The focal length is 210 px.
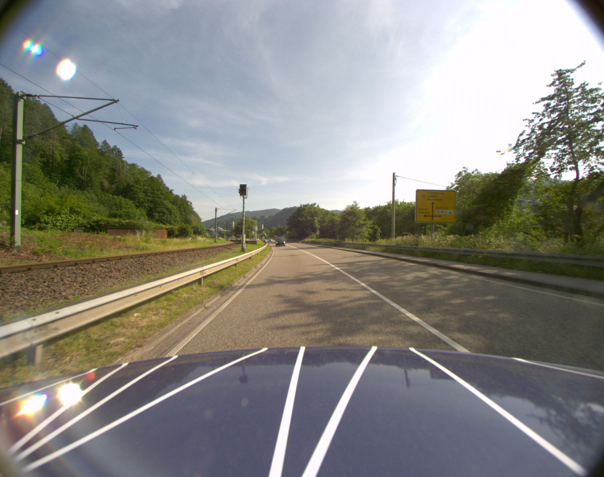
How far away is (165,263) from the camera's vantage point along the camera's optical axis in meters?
10.3

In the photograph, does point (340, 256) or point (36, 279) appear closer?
point (36, 279)

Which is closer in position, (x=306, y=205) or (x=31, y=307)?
(x=31, y=307)

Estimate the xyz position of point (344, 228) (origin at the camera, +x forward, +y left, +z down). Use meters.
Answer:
(33.85, -6.61, -2.00)

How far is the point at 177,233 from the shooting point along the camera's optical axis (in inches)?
1808

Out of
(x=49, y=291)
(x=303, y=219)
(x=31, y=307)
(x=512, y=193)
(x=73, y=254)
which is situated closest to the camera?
(x=31, y=307)

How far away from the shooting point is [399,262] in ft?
38.6

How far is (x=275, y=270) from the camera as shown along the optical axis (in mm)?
11476

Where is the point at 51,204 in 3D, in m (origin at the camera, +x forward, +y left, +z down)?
(15.50, 18.43, -2.63)

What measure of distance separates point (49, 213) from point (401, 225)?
5727cm

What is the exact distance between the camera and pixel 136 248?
58.0 feet

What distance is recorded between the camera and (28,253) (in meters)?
10.0

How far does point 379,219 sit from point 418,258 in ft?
184

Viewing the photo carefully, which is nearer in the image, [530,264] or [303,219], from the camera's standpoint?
[530,264]

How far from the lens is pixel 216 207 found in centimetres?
4432

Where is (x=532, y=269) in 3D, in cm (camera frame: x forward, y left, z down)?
(710, -769, 94)

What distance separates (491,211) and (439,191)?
713 cm

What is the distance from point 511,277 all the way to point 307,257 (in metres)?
12.5

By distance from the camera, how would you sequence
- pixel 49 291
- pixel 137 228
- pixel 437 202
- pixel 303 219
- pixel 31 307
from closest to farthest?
pixel 31 307, pixel 49 291, pixel 437 202, pixel 137 228, pixel 303 219

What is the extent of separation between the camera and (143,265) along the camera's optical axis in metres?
8.92

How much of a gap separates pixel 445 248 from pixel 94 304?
13898 millimetres

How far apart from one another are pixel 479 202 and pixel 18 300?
82.4 feet

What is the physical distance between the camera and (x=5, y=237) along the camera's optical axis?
10675 mm
